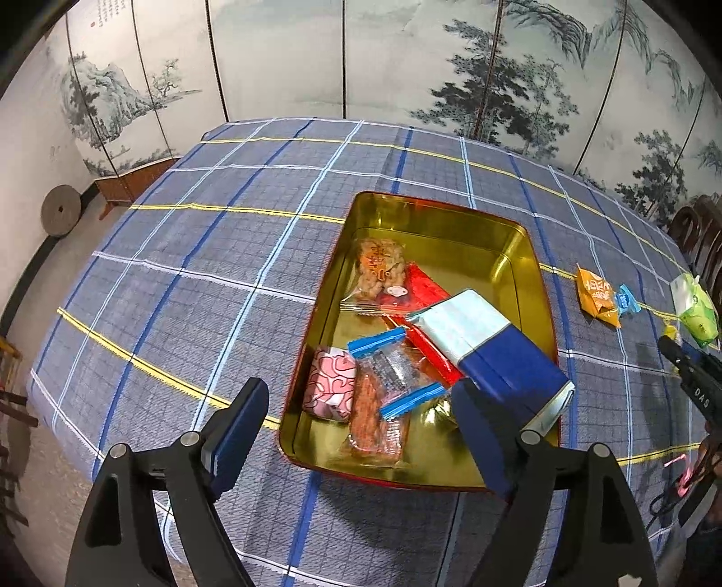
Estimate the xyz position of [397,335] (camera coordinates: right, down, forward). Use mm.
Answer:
(26, 20, 192)

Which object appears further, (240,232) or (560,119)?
(560,119)

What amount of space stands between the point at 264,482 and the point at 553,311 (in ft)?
0.998

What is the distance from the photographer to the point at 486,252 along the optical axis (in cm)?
27.5

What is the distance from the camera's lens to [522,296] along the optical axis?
0.772ft

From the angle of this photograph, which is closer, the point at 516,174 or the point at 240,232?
the point at 240,232

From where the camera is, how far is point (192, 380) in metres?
0.198

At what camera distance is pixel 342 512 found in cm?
15.1

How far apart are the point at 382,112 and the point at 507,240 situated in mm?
872

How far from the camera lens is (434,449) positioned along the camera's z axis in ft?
0.577

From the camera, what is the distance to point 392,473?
16.5 cm

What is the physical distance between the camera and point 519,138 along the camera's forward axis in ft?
2.497

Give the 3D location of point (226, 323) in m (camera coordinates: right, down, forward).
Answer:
(-0.119, 0.014, 0.228)

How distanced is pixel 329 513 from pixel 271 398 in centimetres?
9.4

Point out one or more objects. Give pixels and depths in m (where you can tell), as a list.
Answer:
- red packet (424, 289): 0.230 m
- painted folding screen (406, 59)
- blue-and-white pack (488, 342): 0.166 m
- pink packet (329, 384): 0.174 m
- gold tin (451, 216): 0.254 m

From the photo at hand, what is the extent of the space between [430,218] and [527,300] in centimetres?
12.4

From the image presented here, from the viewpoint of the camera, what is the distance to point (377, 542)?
0.139m

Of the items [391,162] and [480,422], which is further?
[391,162]
